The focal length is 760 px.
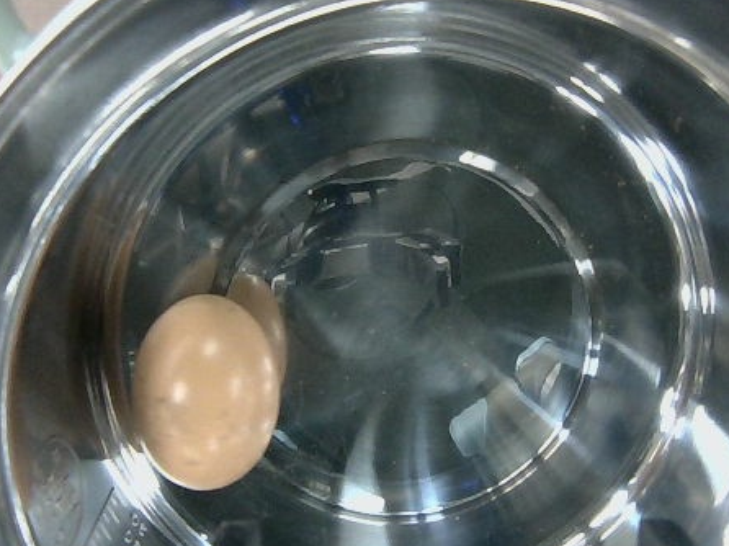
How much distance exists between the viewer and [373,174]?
25.6cm

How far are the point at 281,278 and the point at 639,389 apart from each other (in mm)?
132

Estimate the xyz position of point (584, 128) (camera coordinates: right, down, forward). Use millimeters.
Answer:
(70, -46, 239)

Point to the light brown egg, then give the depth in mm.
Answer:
(206, 393), 229 mm

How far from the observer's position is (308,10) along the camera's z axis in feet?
0.51

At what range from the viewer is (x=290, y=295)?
26.3 cm

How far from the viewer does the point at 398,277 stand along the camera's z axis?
265 mm

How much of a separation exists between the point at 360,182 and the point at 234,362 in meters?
0.07

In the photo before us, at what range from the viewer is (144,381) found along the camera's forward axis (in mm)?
231

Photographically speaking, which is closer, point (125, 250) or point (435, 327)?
point (125, 250)

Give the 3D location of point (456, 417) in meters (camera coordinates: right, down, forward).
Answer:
(0.034, 0.053, 0.277)

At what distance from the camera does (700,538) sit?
0.764 feet

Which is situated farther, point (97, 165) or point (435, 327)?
point (435, 327)

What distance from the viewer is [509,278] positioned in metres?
0.27

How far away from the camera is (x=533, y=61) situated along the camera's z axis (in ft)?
0.73

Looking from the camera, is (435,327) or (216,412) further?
(435,327)

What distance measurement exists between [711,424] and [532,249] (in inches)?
3.26

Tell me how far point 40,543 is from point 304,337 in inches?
4.39
